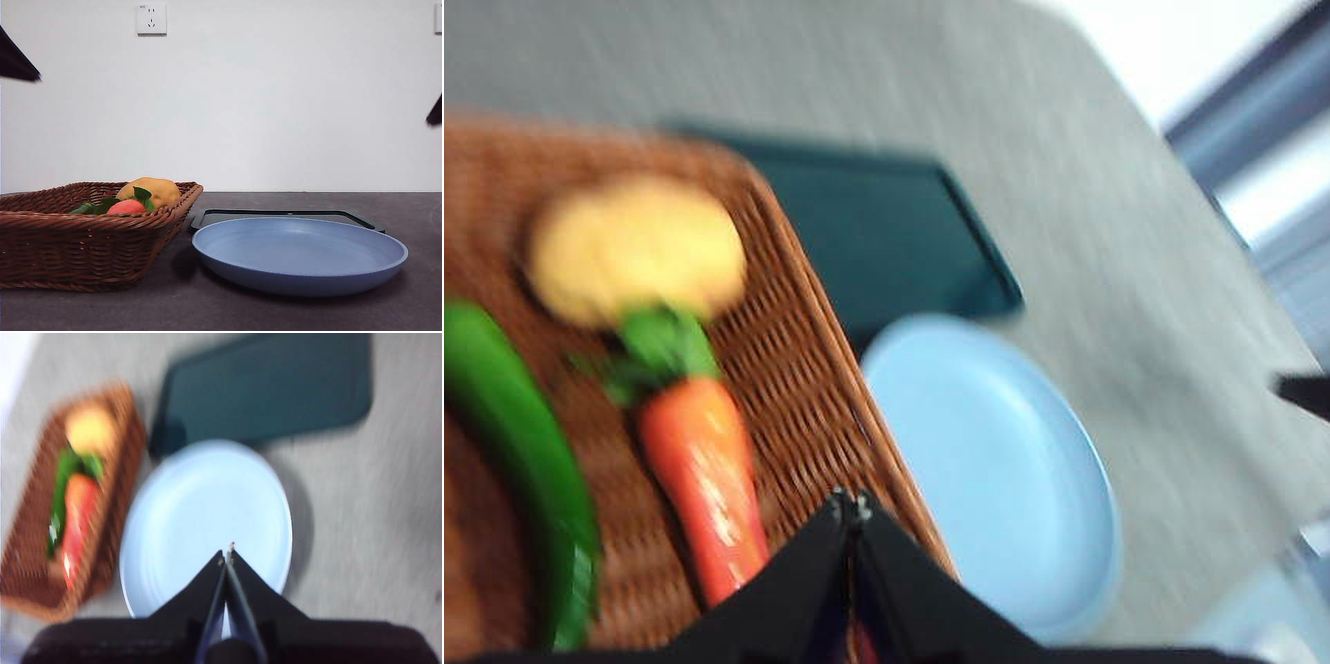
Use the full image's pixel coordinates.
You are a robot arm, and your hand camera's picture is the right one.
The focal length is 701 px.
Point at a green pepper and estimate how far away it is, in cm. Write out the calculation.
Location: (500, 418)
Opposite edges: (447, 300), (590, 624)
Span in pixels = sqrt((590 - 447)^2 + (624 - 300)^2) = 354 px
Physical span ≈ 13.2 cm
Depth = focal length * physical span / span in pixels = 701 * 13.2 / 354 = 26.1 cm
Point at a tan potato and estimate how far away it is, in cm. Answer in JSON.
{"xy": [638, 246], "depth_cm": 28.9}
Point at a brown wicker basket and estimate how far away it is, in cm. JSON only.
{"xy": [810, 389], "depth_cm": 33.0}
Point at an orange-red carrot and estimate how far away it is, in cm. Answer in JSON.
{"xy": [706, 481], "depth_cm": 27.7}
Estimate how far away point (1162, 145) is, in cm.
101.8
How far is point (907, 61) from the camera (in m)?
0.695
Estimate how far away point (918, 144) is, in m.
0.617
